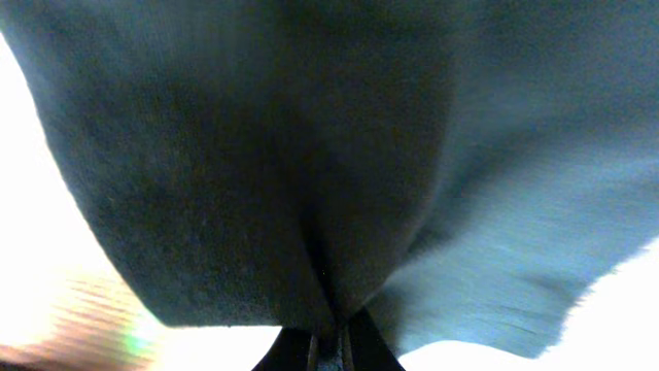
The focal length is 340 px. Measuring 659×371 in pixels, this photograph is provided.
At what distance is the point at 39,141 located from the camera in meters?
0.097

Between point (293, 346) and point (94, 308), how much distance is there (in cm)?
12.7

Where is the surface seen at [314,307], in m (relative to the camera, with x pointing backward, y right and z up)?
(-0.081, -0.004, -0.029)

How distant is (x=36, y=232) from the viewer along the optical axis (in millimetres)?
120

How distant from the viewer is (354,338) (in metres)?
0.065

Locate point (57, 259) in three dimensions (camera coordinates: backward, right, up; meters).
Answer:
(-0.127, -0.105, -0.028)

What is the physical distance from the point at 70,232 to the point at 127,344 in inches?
2.69

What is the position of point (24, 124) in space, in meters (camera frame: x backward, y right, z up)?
(-0.094, -0.087, 0.018)

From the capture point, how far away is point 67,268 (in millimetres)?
130

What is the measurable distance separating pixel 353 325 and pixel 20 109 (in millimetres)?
106

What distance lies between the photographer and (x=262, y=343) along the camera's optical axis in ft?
0.473

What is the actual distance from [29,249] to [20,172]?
0.038 metres

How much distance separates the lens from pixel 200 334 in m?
0.145

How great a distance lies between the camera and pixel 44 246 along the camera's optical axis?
12.4 cm

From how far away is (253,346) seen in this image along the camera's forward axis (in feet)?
0.481

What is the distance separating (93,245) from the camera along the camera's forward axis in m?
0.122
